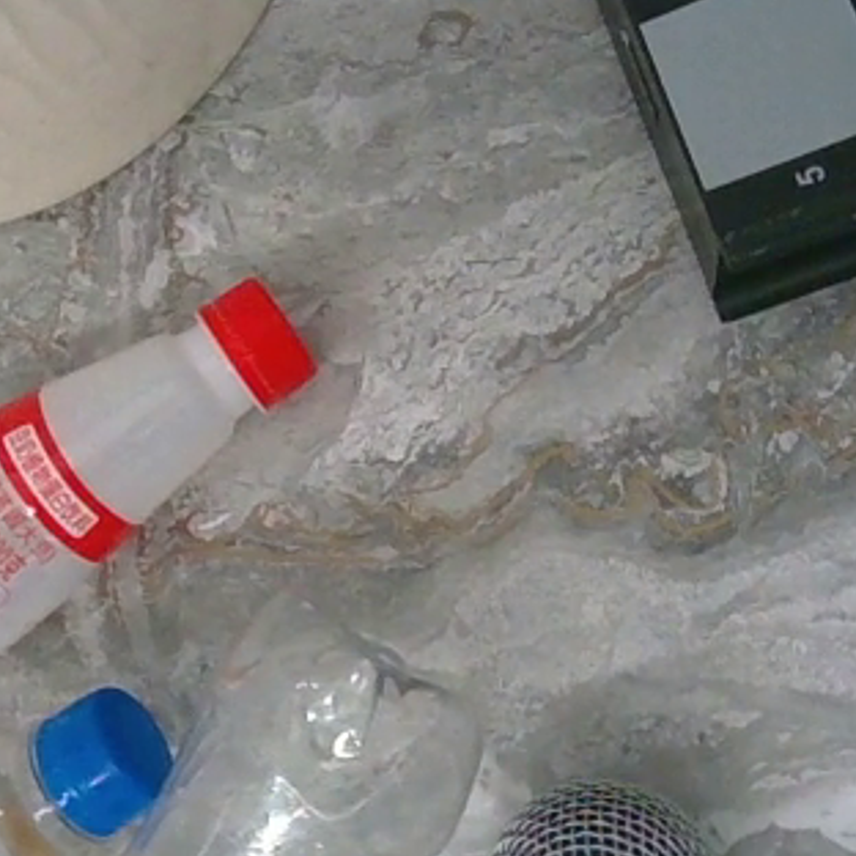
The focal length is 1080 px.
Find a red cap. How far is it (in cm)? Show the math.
Location: (262, 344)
Edge pixels: (225, 292), (294, 390)
Apparent size = √((294 − 225)² + (390 − 292)²) = 120 px
Actual size ≈ 2.9 cm
Distance = focal length × actual size / apparent size = 1080 × 2.9 / 120 = 26.1 cm
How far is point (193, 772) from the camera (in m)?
0.23
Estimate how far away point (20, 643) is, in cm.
29.4
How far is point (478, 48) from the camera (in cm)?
28.2
